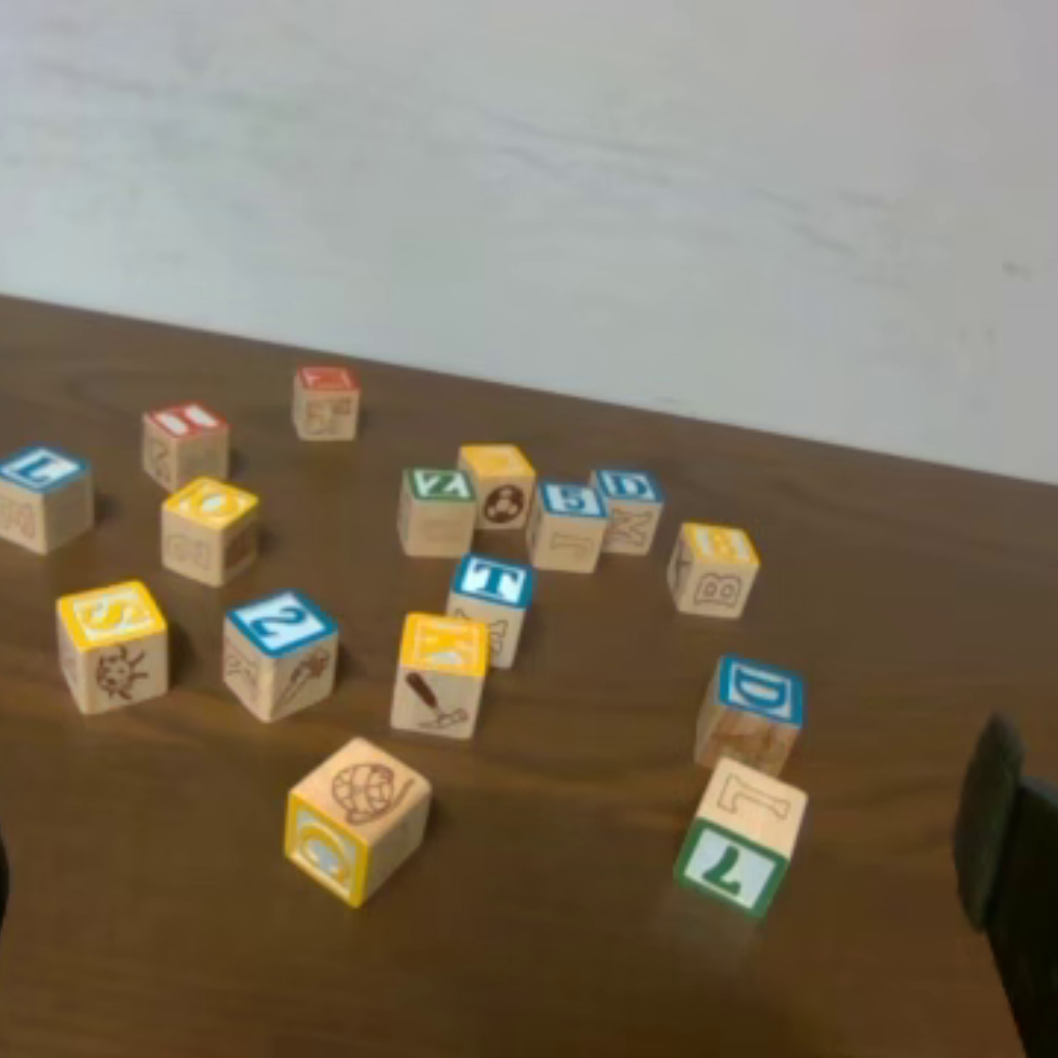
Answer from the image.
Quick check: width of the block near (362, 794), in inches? 1.5
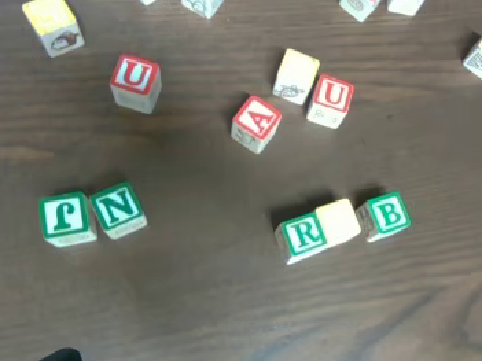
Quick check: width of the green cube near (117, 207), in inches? 1.2
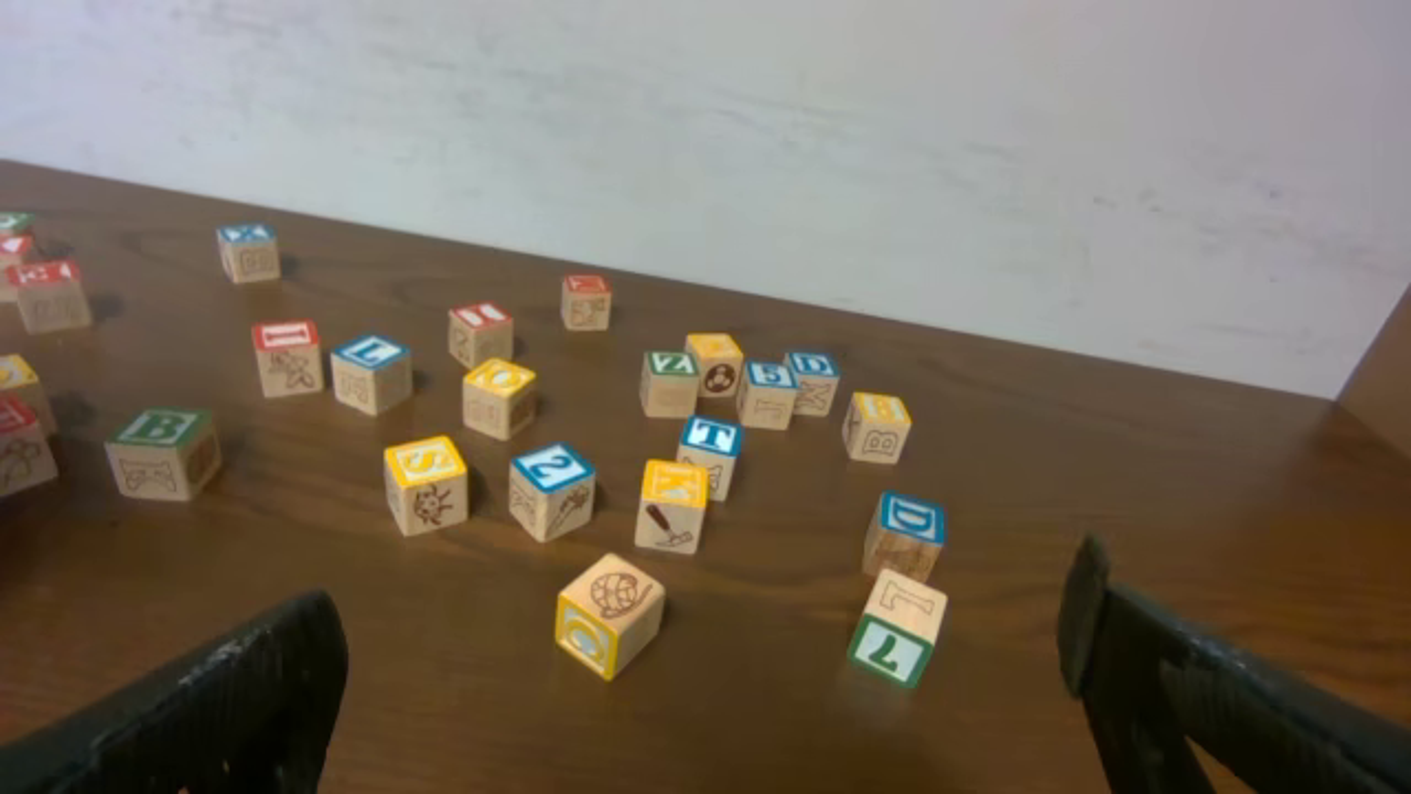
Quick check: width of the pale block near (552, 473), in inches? 1.5
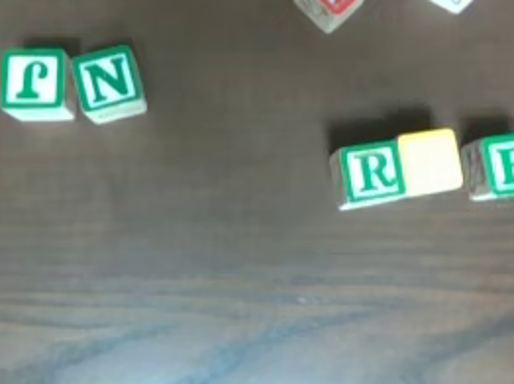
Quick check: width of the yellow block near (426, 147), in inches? 1.1
